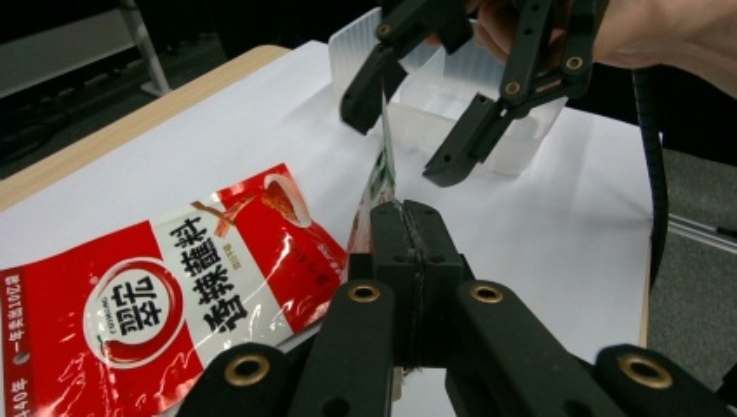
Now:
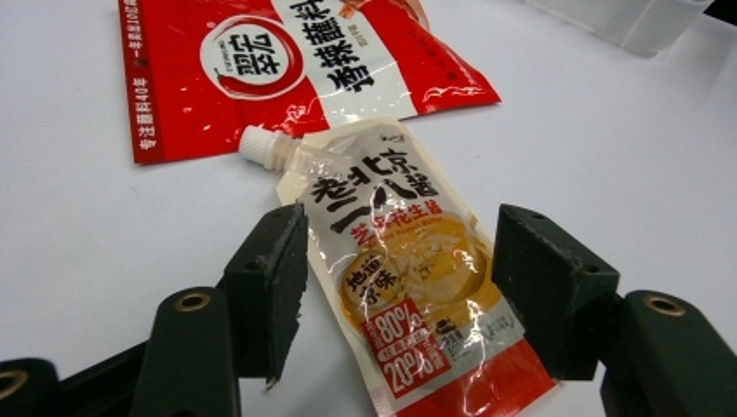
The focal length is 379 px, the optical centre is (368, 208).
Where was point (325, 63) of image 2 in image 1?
[203, 298]
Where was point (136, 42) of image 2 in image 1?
[17, 331]
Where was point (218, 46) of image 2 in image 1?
[101, 305]
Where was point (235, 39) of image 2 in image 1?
[118, 290]
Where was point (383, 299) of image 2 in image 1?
out of view
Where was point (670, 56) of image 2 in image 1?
[535, 168]
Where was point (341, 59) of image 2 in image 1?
[218, 290]
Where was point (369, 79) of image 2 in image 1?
[242, 310]
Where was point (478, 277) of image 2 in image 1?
out of view
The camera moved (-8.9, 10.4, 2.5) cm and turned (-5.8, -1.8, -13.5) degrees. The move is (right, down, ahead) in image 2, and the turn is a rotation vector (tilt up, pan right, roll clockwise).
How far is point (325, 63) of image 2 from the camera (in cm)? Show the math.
In image 1: (203, 298)
Lens distortion: small
With the camera's turn undone = (203, 298) rotated by (5.8, 1.8, 13.5) degrees = (207, 219)
Disparity in y = 219 - 63 = 156 px
Pixels from centre = 219 - 208 = 11 px
Depth = (focal length * move down - pixels from centre * move ahead) / disparity = (379 * 10.4 - 11 * 2.5) / 156 = (3941.6 - 27.5) / 156 = 3914.1 / 156 = 25.1 cm
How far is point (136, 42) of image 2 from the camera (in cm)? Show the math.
In image 1: (17, 331)
Lens distortion: small
With the camera's turn undone = (17, 331) rotated by (5.8, 1.8, 13.5) degrees = (30, 208)
Disparity in y = 208 - 42 = 166 px
Pixels from centre = 208 - 208 = 0 px
Depth = (focal length * move down - pixels from centre * move ahead) / disparity = (379 * 10.4 - 0 * 2.5) / 166 = (3941.6 - 0) / 166 = 3941.6 / 166 = 23.7 cm
